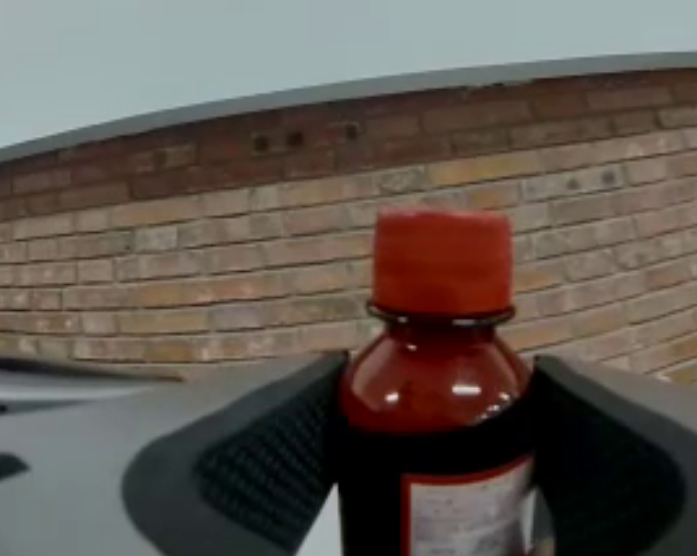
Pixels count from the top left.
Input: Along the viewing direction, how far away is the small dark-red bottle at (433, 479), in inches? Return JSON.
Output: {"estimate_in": 3.6}
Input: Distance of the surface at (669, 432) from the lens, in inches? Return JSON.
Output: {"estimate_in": 2.3}
